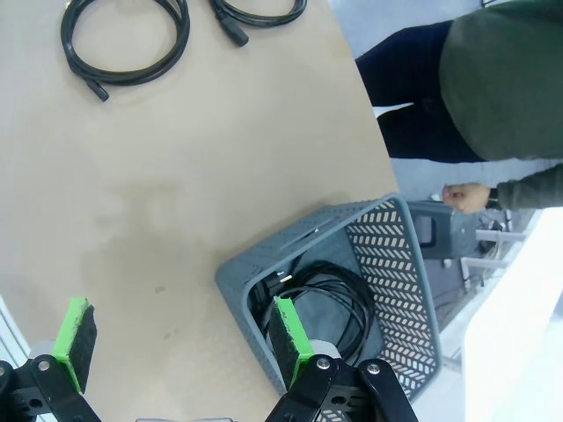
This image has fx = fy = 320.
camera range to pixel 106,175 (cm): 37.5
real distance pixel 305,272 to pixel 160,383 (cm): 24.6
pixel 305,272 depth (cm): 40.1
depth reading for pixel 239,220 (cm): 38.0
